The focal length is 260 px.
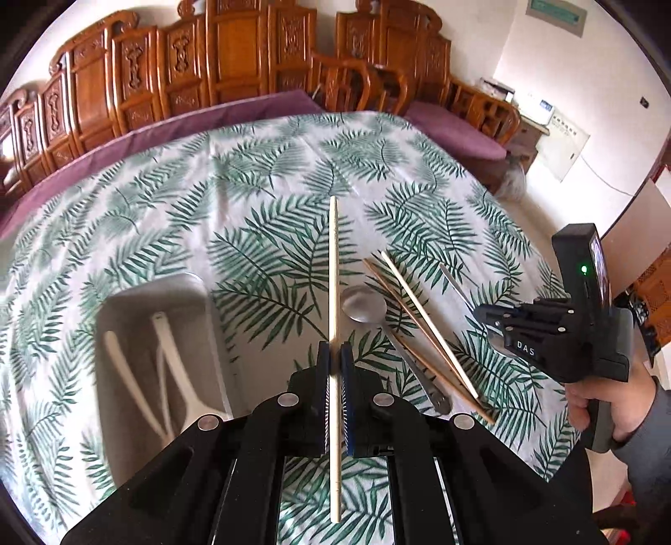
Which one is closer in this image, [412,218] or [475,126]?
[412,218]

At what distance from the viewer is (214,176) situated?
354 mm

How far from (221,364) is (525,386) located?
12.60 inches

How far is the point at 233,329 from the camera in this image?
0.23 meters

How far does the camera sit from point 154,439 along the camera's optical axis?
0.520ft

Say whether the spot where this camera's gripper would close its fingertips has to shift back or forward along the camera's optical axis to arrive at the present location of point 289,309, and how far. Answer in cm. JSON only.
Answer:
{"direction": "forward", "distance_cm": 12.0}

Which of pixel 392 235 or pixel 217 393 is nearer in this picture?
pixel 217 393

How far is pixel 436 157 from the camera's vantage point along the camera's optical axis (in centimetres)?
48.1

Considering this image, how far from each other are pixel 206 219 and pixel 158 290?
14.1 cm

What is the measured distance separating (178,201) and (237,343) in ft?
0.81

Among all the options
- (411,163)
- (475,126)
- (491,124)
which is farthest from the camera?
(475,126)

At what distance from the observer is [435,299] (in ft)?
0.91

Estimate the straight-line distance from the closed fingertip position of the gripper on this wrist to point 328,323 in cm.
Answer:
11.7

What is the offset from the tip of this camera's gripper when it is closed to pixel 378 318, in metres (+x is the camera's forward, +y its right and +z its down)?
(0.115, 0.042, -0.003)

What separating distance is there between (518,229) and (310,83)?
1056 mm

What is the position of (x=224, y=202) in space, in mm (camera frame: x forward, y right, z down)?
(323, -153, -116)

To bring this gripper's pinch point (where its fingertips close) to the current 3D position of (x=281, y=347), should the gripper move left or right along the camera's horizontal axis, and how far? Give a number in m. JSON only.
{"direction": "left", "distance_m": 0.049}

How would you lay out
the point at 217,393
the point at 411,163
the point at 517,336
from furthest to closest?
the point at 411,163 > the point at 217,393 > the point at 517,336

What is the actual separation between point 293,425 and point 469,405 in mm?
218

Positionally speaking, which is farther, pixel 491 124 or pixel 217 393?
pixel 491 124

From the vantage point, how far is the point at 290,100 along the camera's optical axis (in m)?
0.84

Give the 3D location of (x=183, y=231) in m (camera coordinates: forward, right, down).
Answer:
(0.288, -0.197, -0.070)

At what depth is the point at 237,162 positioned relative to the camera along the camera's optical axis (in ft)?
1.25

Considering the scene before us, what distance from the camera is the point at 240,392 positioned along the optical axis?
20.0 centimetres

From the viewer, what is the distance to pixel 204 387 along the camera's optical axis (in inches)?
7.70

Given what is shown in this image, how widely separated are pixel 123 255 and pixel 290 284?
241mm

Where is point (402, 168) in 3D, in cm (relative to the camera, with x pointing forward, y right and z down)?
(42.4, 12.2, -21.3)
